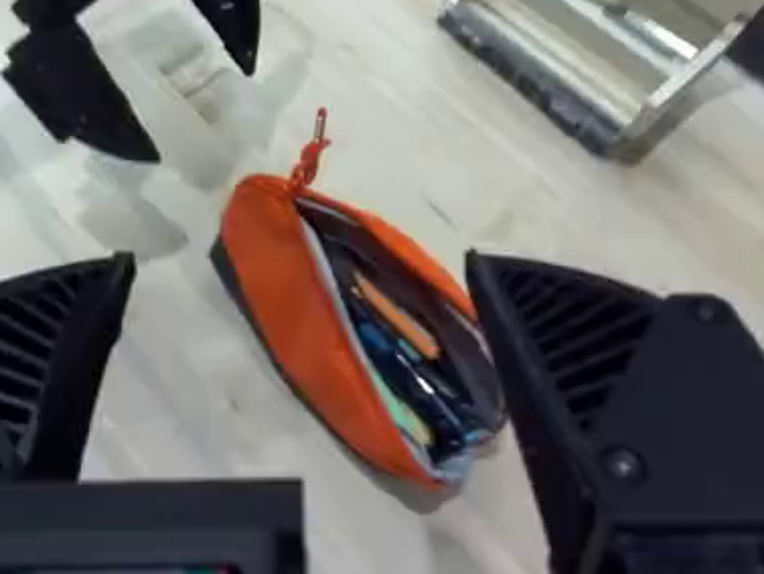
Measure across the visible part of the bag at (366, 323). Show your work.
Actual size ≈ 21.9 cm
Endpoints: (249, 175), (471, 457)
Size in pixels = √((471 − 249)² + (457 − 175)²) = 359 px
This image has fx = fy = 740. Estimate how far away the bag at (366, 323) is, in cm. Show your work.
Depth = focal length × actual size / size in pixels = 740 × 21.9 / 359 = 45.1 cm
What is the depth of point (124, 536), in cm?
9.3
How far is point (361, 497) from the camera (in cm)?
46.3
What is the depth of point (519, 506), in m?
0.46
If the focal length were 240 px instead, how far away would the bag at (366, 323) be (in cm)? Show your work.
Depth = focal length × actual size / size in pixels = 240 × 21.9 / 359 = 14.6 cm
